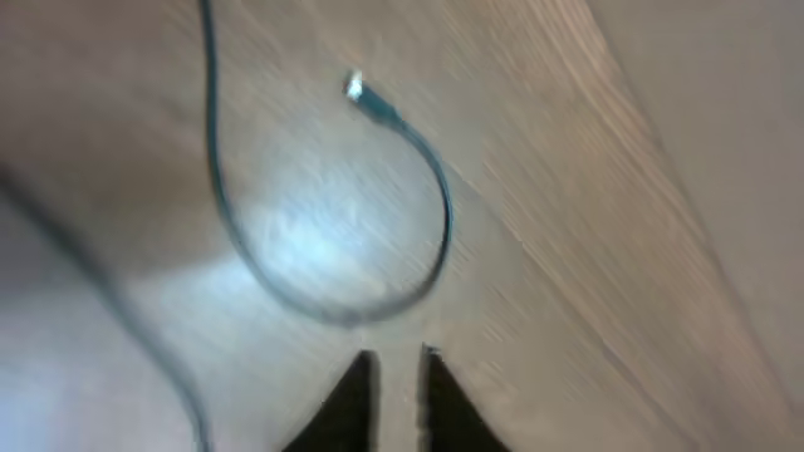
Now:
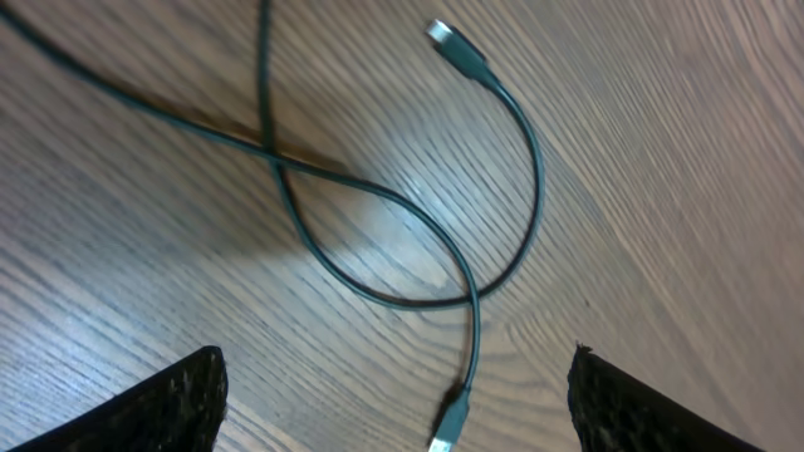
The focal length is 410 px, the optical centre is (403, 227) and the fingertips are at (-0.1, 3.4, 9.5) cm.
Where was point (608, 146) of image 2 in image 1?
[497, 167]
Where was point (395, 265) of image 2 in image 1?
[342, 284]
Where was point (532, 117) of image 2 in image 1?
[436, 151]
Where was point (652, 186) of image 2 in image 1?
[534, 195]
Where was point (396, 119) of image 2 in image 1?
[329, 165]
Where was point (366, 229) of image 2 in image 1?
[312, 256]
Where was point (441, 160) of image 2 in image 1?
[370, 194]
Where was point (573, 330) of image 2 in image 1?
[491, 318]
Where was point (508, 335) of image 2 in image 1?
[442, 329]
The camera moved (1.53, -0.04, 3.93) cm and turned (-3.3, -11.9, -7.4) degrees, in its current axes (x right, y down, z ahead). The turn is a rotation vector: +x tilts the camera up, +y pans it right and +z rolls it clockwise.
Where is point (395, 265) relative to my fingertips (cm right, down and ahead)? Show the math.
Same point in image 1: (342, 284)
Lens distortion: small
Corrected for the turn = (342, 284) rotated by (3.3, 11.9, 7.4) degrees = (422, 257)
Parallax in x = 422 - 395 = 27 px
Pixels from centre = 422 - 403 = 19 px
Depth = (focal length * move right - pixels from centre * move ahead) / parallax = (410 * 1.53 - 19 * 3.93) / 27 = (627.3 - 74.67) / 27 = 552.63 / 27 = 20.5 cm
Right of the camera = (x - centre x) * depth / focal length = (395 - 403) * 20.5 / 410 = -0.4 cm
Down from the camera = (y - centre y) * depth / focal length = (265 - 227) * 20.5 / 410 = 1.9 cm
From the fingertips = (right, down, depth) - fingertips = (-0.4, 1.9, 20.5) - (-0.1, 3.4, 9.5) = (-0.3, -1.5, 11.0) cm
Between the fingers? no
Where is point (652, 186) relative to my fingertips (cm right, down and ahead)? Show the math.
Same point in image 1: (534, 195)
Lens distortion: small, but the shift is too small to rely on once the turn is undone
Depth by eye ~ 23.8 cm
Right of the camera = (x - centre x) * depth / focal length = (652 - 403) * 23.8 / 410 = 14.5 cm
Down from the camera = (y - centre y) * depth / focal length = (186 - 227) * 23.8 / 410 = -2.4 cm
From the fingertips = (right, down, depth) - fingertips = (14.5, -2.4, 23.8) - (-0.1, 3.4, 9.5) = (14.6, -5.8, 14.3) cm
Between the fingers? no
